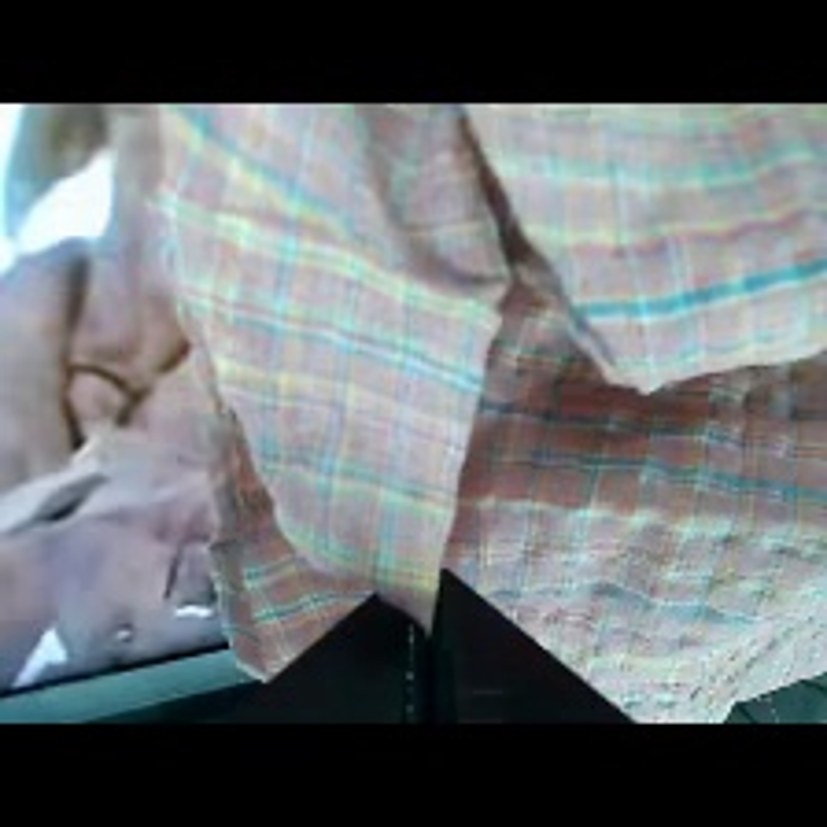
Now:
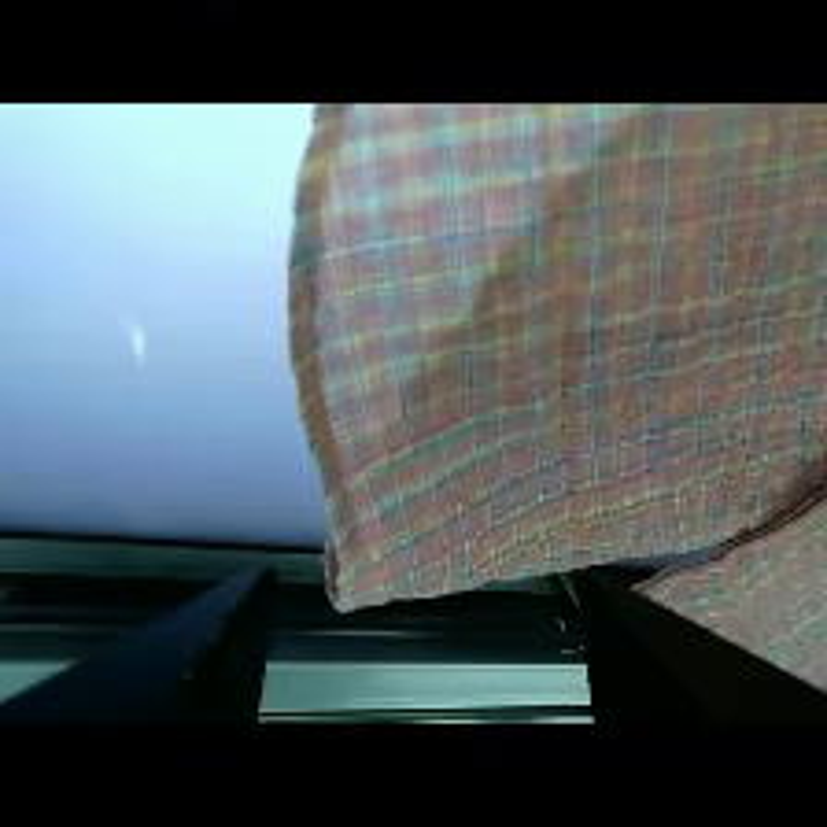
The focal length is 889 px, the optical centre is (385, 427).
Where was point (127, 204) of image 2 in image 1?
out of view
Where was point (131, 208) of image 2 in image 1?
out of view
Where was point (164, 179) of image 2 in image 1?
out of view
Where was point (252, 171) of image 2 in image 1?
out of view
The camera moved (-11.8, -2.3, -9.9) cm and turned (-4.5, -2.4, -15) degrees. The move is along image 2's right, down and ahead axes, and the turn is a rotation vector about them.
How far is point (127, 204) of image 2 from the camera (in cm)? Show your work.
In image 1: out of view, so can't triangulate
Estimated depth: about 21.4 cm
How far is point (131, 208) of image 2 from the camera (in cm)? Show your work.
In image 1: out of view, so can't triangulate
Estimated depth: about 21.5 cm
